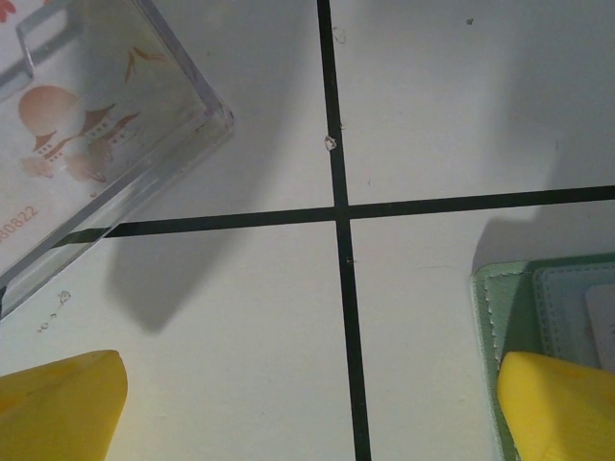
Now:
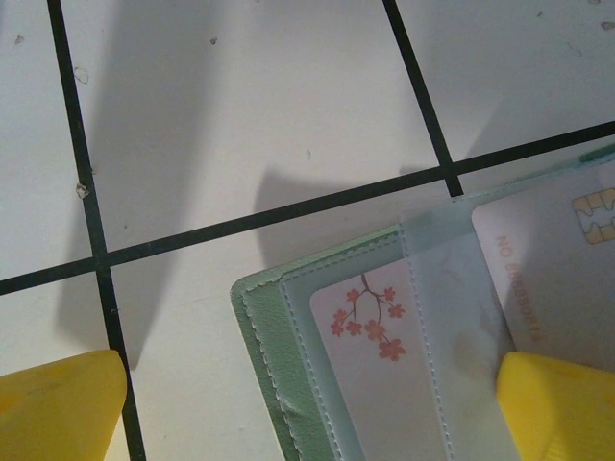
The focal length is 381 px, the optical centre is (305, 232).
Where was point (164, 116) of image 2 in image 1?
[416, 86]
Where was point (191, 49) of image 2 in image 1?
[447, 26]
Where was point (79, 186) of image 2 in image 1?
[327, 138]
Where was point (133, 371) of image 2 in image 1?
[361, 321]
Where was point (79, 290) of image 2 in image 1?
[318, 236]
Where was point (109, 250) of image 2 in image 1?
[350, 203]
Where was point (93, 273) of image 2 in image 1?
[333, 222]
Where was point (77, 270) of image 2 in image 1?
[318, 216]
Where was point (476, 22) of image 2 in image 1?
out of view
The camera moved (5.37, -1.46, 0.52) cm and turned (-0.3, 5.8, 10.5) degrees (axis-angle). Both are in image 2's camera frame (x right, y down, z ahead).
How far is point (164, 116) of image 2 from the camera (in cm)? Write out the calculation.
In image 1: (416, 86)
Lens distortion: small
Corrected for the turn = (416, 86) rotated by (0.3, -5.8, -10.5) degrees = (348, 73)
Parallax in x = 348 - 164 = 184 px
Pixels from centre = 348 - 305 = 43 px
Depth = (focal length * move right - pixels from centre * move ahead) / parallax = (381 * 5.37 - 43 * 0.52) / 184 = (2045.97 - 22.36) / 184 = 2023.61 / 184 = 11.0 cm
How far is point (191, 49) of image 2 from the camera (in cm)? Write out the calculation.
In image 1: (447, 26)
Lens distortion: small
Corrected for the turn = (447, 26) rotated by (0.3, -5.8, -10.5) degrees = (367, 11)
Parallax in x = 367 - 191 = 176 px
Pixels from centre = 367 - 305 = 62 px
Depth = (focal length * move right - pixels from centre * move ahead) / parallax = (381 * 5.37 - 62 * 0.52) / 176 = (2045.97 - 32.24) / 176 = 2013.73 / 176 = 11.4 cm
